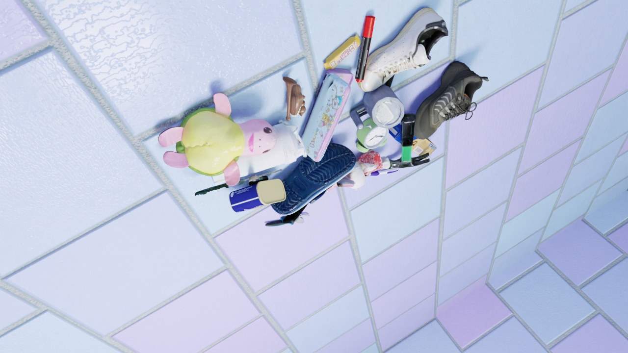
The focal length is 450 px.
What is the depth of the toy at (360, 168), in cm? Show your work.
Edges: (334, 185), (380, 155)
Actual span across the line of sight ~ 15.6 cm
Span in pixels = sqrt((380 - 334)**2 + (185 - 155)**2) = 55 px
Distance = focal length * actual span / span in pixels = 450 * 15.6 / 55 = 127.6 cm
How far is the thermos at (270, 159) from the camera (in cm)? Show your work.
Edges: (213, 181), (298, 133)
Actual span across the line of sight ~ 22.2 cm
Span in pixels = sqrt((298 - 213)**2 + (181 - 133)**2) = 98 px
Distance = focal length * actual span / span in pixels = 450 * 22.2 / 98 = 101.9 cm
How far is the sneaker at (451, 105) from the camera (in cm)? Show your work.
Edges: (467, 66), (417, 138)
Actual span across the line of sight ~ 23.6 cm
Span in pixels = sqrt((467 - 417)**2 + (138 - 66)**2) = 88 px
Distance = focal length * actual span / span in pixels = 450 * 23.6 / 88 = 120.7 cm
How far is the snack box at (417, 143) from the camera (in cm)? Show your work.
Edges: (398, 124), (430, 154)
Actual span across the line of sight ~ 13.0 cm
Span in pixels = sqrt((430 - 398)**2 + (154 - 124)**2) = 44 px
Distance = focal length * actual span / span in pixels = 450 * 13.0 / 44 = 133.0 cm
